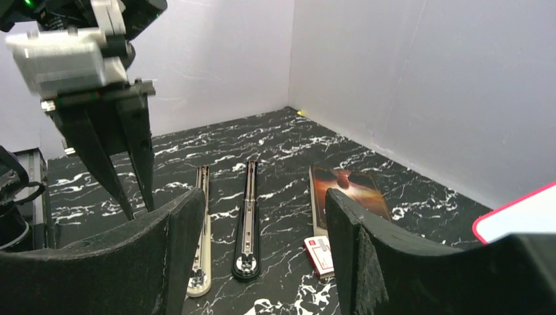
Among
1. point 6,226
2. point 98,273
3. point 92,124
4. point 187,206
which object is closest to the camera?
point 98,273

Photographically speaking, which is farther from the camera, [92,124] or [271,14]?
[271,14]

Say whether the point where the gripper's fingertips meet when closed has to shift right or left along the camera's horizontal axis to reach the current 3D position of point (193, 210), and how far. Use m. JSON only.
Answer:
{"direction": "left", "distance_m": 0.031}

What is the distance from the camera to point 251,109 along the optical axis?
3.172 ft

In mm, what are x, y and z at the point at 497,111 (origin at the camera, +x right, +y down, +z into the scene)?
(426, -96, 548)

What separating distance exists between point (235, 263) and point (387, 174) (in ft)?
1.383

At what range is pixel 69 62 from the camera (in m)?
0.164

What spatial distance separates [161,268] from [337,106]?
2.710 ft

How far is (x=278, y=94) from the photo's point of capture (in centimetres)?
101.2

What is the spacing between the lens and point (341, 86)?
83.6cm

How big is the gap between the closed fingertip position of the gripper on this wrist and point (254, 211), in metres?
0.352

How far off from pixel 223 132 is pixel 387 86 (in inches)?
17.90

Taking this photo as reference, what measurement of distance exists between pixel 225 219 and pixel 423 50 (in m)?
0.558

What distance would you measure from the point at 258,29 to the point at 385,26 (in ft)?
1.217

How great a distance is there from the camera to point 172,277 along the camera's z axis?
0.338 ft

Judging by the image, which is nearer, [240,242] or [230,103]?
[240,242]

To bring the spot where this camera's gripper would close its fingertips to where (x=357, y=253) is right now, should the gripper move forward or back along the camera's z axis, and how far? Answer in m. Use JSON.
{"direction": "back", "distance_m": 0.058}

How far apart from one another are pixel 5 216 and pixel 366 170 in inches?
25.68

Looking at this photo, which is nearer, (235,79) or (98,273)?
(98,273)

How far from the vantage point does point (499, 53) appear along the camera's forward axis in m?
0.522

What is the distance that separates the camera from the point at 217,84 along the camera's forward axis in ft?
2.809

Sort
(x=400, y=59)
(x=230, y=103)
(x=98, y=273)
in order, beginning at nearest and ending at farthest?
(x=98, y=273), (x=400, y=59), (x=230, y=103)

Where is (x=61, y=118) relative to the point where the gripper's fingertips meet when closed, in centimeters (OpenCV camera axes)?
(-15.1, -4.8, 5.7)

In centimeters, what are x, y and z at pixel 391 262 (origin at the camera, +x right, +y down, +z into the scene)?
(2.6, 2.3, 6.5)

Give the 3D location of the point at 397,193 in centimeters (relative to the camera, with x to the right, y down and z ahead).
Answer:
(25.2, 6.9, 59.9)

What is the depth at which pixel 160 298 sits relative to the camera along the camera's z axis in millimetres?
93

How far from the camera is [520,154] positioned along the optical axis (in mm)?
535
